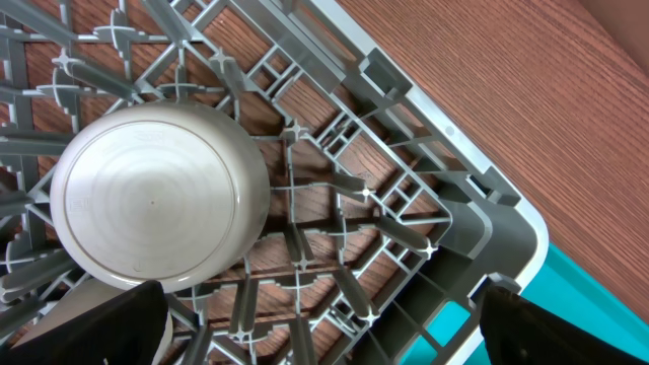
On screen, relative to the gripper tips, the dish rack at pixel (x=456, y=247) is higher.
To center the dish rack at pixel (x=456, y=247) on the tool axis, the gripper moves 4.1 inches right and 3.5 inches down.
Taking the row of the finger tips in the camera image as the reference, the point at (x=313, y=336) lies below it.
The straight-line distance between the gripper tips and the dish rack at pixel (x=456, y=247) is 7.8 inches.
